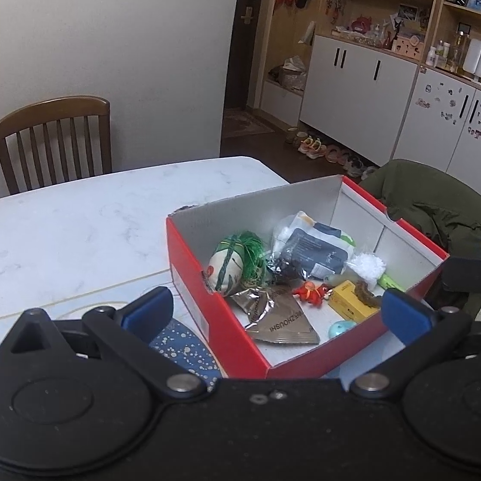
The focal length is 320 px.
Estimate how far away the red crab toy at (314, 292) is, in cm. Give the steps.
Actual size ≈ 3.7 cm
Edge pixels: (298, 287), (324, 296)
Size in the image = sqrt((324 - 298)^2 + (296 - 287)^2) = 28 px
Depth = focal length * actual size / size in the image = 320 * 3.7 / 28 = 42.3 cm
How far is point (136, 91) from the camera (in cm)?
112.2
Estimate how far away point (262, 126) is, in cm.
302.6
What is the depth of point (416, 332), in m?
0.104
